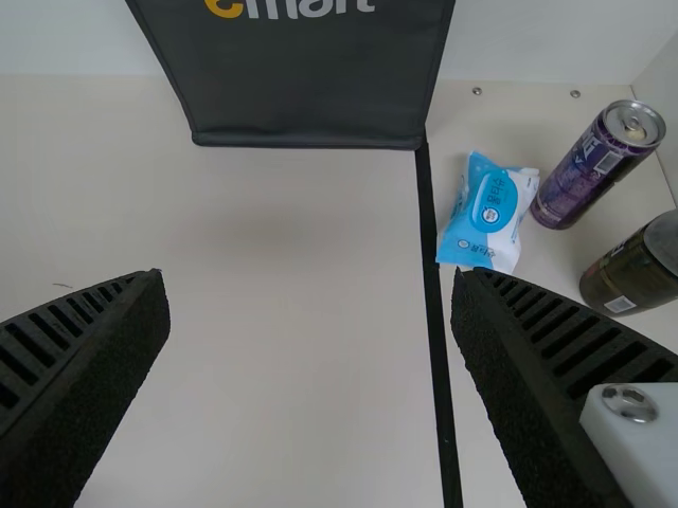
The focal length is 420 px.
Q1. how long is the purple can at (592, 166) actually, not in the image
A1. About 158 millimeters.

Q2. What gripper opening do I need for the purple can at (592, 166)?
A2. About 53 millimeters.

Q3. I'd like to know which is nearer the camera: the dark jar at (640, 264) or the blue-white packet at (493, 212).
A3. The dark jar.

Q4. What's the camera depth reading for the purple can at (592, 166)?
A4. About 398 millimeters.

